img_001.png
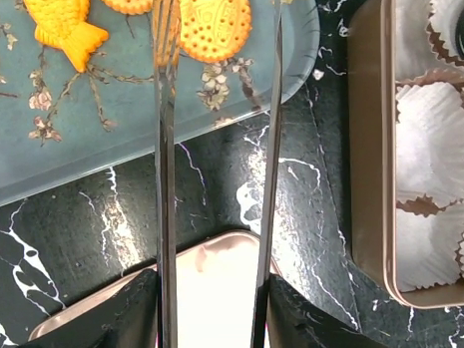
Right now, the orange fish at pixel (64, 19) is 18 cm from the gripper tips.
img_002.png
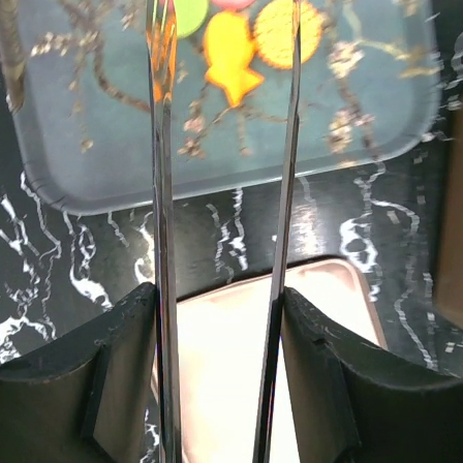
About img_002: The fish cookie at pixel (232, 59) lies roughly 20 cm from the fingertips.
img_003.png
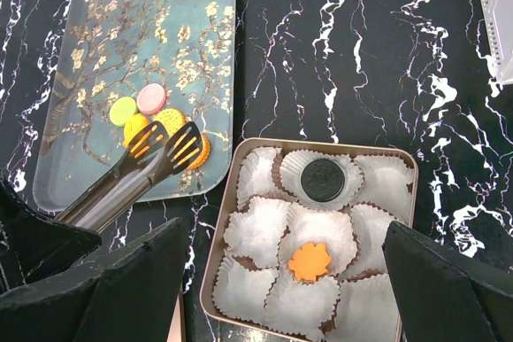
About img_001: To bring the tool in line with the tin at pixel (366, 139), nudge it right.
